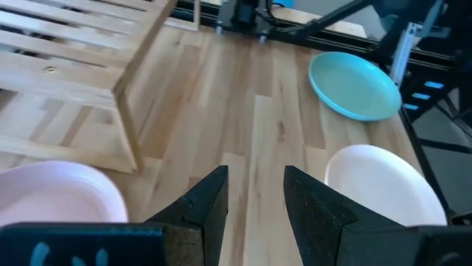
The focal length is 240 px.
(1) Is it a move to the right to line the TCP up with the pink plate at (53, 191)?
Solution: no
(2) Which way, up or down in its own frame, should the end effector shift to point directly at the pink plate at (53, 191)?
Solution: down
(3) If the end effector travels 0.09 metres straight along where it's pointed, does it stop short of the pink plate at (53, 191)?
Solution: yes
